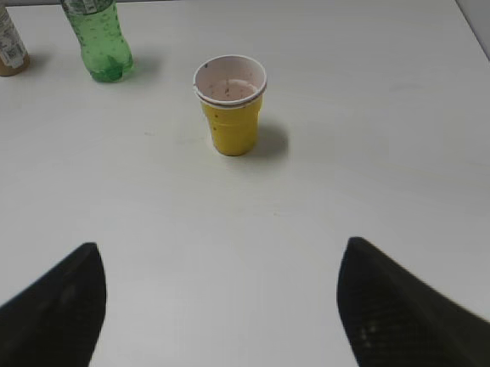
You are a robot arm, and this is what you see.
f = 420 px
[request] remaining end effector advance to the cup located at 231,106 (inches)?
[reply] Measured along the approach axis, the fingertips are short of the cup located at 231,106 by 10.7 in.
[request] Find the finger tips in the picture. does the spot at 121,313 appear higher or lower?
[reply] In the picture, the spot at 121,313 appears lower than the finger tips.
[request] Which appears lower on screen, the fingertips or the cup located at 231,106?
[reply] In the photo, the fingertips appear lower than the cup located at 231,106.
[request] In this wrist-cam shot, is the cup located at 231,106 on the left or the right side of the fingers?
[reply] For alignment with the cup located at 231,106, the direction of travel is right.
